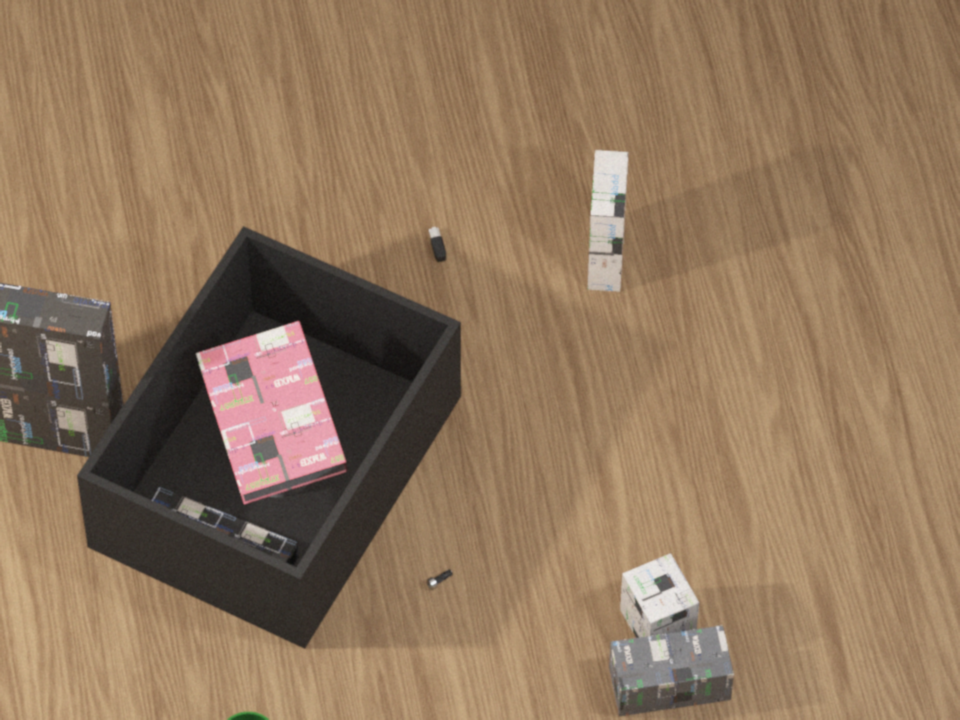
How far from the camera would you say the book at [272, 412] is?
5.16m.

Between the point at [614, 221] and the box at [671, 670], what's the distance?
0.58m.

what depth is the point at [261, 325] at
5.40m.

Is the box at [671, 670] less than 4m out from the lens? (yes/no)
No.

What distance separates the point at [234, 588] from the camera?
5.13m.

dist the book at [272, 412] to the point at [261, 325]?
0.27m.

